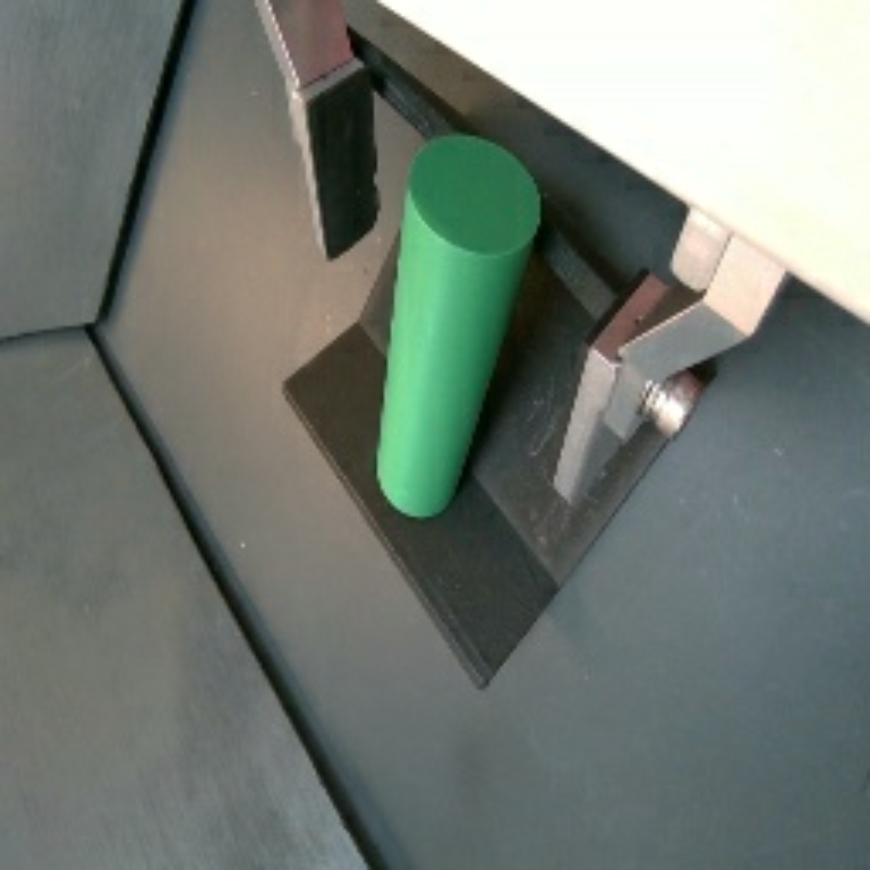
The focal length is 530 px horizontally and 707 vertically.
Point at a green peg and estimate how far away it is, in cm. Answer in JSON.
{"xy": [446, 341], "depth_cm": 13.6}
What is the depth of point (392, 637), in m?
0.25
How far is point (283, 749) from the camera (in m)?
0.27
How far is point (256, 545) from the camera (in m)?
0.29
